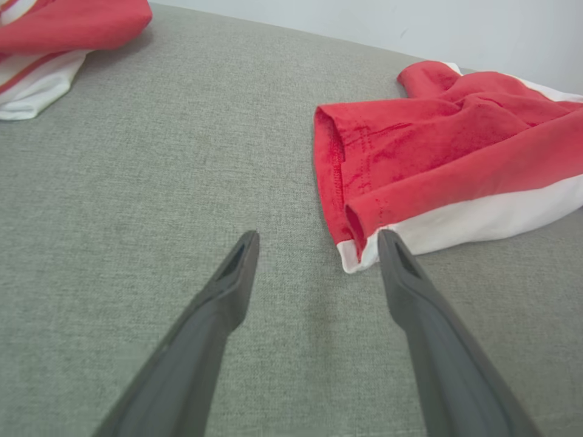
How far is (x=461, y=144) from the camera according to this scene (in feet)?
0.64

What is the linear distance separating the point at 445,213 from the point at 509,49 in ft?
2.21

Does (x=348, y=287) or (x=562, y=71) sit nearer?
(x=348, y=287)

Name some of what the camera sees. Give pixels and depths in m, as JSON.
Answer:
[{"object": "leg hem", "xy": [354, 258], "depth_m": 0.158}]

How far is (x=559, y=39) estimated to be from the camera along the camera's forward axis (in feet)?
1.88

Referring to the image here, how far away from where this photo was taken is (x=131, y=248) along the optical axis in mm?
149

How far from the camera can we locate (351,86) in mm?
277

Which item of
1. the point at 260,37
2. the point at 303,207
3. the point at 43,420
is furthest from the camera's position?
the point at 260,37

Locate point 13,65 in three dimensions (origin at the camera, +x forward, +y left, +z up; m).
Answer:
(0.180, 0.164, 0.091)

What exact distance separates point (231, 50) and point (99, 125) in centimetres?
15.5

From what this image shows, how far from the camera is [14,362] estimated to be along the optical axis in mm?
118

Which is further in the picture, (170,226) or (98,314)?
(170,226)

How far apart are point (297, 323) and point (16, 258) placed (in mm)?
133

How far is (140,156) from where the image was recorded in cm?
18.1

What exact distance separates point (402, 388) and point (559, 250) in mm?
162

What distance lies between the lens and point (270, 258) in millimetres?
157

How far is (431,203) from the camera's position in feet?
0.52

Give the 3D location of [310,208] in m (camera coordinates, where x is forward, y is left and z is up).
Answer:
(0.177, -0.012, 0.006)
